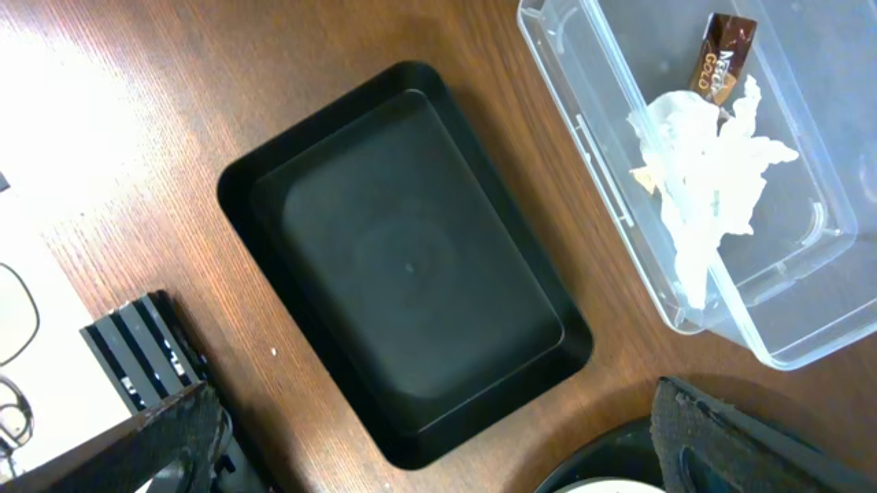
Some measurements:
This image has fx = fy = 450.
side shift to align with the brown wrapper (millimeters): 229 right
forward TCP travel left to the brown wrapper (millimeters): 315
